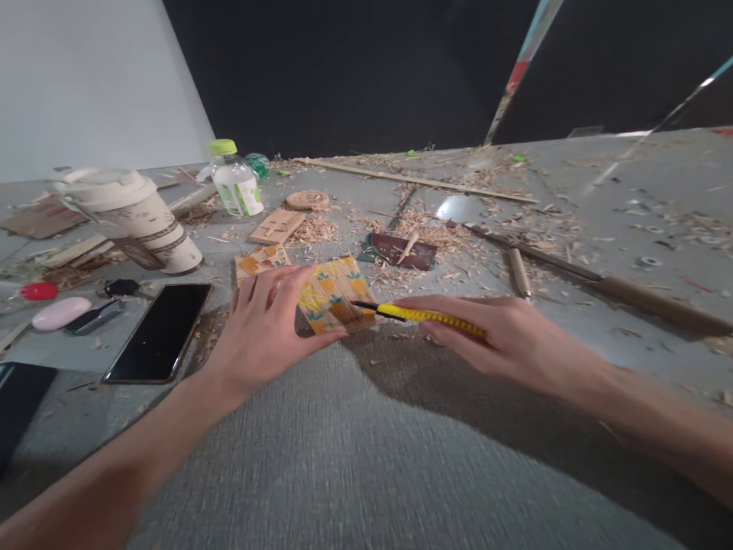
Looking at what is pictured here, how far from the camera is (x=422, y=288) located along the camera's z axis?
13.81 inches

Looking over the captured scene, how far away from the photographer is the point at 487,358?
0.200 m

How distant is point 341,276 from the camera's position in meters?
0.285

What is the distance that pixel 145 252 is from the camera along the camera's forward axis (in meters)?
0.258

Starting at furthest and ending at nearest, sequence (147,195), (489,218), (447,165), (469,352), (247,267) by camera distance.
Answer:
1. (447,165)
2. (489,218)
3. (247,267)
4. (147,195)
5. (469,352)

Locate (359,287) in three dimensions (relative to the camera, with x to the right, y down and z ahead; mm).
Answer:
(-9, 20, 288)

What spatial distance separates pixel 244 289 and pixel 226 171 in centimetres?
29.8

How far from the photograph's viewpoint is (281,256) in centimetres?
35.9

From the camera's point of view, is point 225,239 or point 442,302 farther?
point 225,239

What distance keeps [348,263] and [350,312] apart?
77 mm

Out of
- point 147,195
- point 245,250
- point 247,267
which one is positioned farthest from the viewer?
point 245,250

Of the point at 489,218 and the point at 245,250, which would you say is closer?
the point at 245,250

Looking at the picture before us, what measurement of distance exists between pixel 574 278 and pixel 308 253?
379 millimetres

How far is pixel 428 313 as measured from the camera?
240 mm

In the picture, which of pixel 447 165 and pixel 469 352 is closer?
pixel 469 352

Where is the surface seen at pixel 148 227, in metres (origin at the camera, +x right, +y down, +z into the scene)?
(-0.257, -0.075, 0.243)

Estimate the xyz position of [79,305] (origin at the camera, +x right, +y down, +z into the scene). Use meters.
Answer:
(-0.391, 0.057, 0.264)

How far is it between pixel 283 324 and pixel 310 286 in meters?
0.077

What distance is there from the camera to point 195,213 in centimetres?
45.1

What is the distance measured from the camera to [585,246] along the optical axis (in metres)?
0.445

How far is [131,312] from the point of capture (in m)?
0.284

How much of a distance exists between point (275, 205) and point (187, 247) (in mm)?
237

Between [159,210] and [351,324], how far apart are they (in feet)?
0.968
